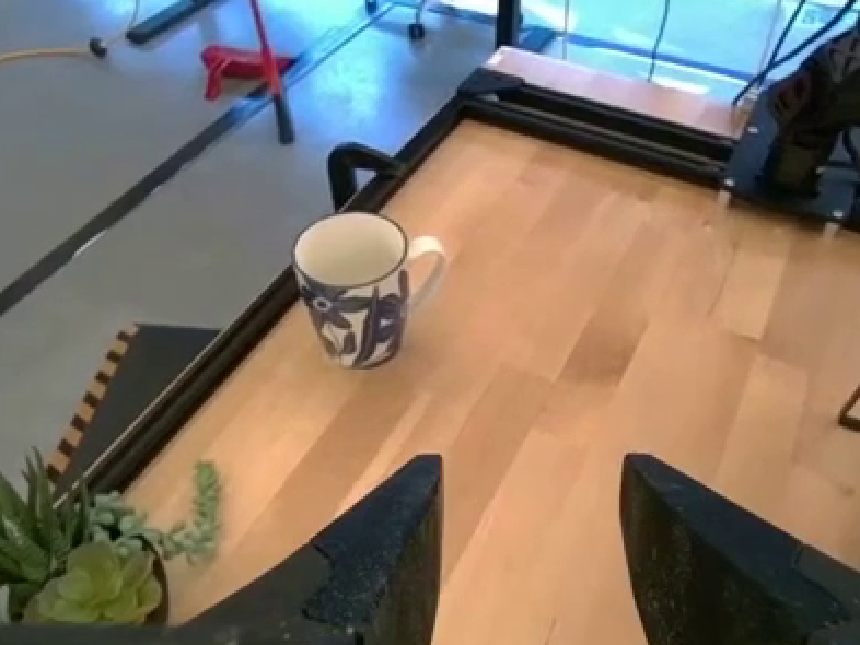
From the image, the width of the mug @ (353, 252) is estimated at 9.0 cm.
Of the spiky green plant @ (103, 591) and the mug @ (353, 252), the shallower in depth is the spiky green plant.
